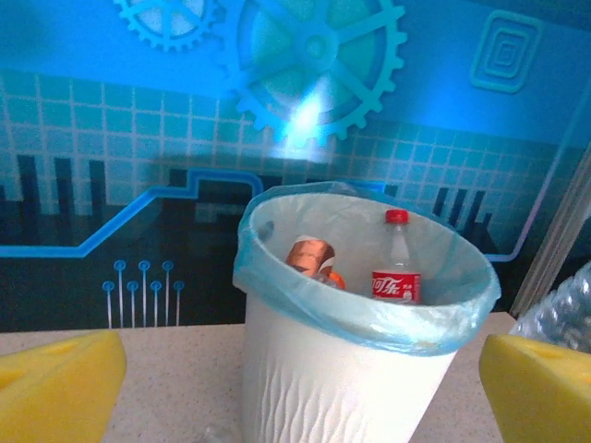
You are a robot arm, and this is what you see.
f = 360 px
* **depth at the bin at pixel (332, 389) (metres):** 0.321
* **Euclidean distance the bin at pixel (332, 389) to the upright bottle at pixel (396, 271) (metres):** 0.193
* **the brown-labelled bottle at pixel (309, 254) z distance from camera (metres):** 0.429
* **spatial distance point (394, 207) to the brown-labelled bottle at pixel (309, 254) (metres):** 0.153
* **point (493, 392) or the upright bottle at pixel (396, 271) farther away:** upright bottle at pixel (396, 271)
